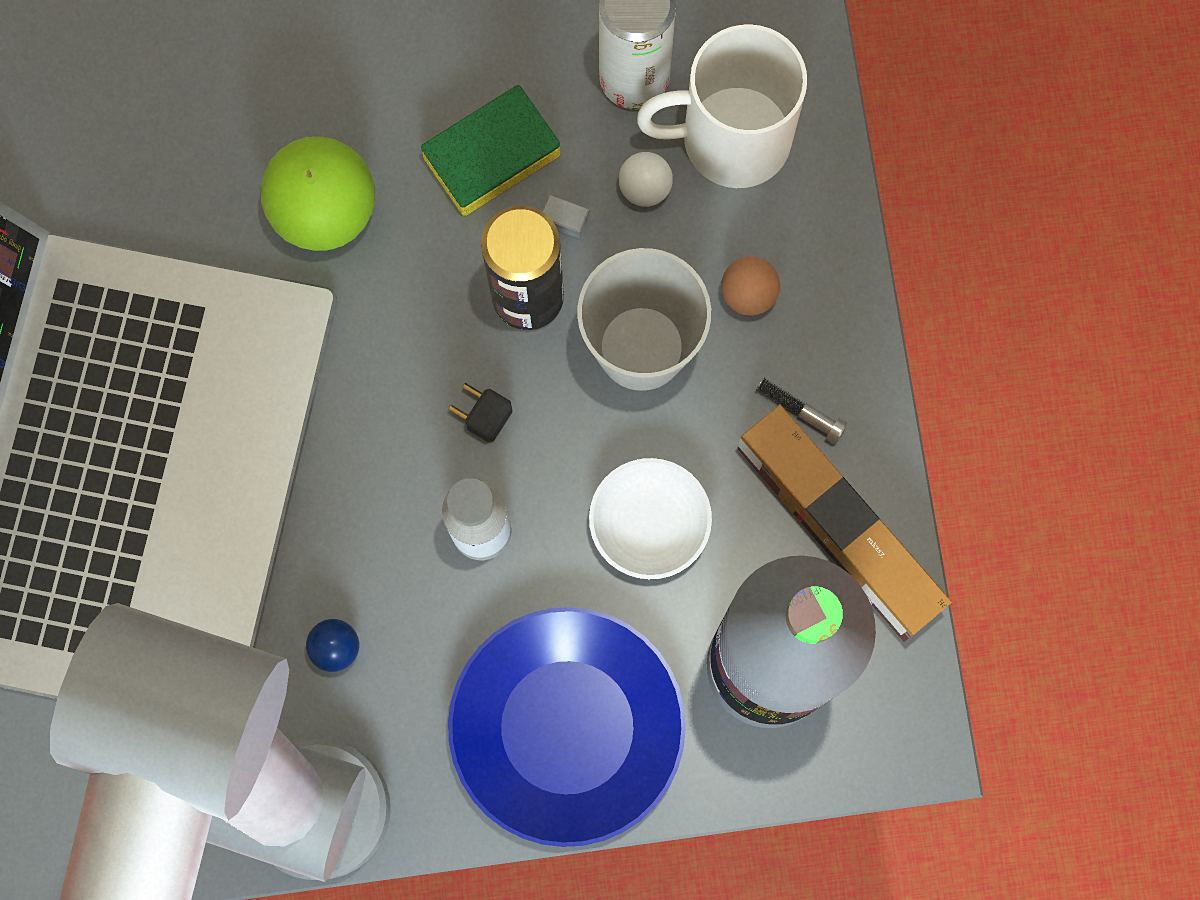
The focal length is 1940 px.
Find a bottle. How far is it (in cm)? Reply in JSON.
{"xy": [790, 641], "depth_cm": 109.6}
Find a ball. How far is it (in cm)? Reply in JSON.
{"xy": [332, 645], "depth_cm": 134.3}
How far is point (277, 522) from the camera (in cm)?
138.5
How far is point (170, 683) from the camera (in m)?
0.804
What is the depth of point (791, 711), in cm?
120.3
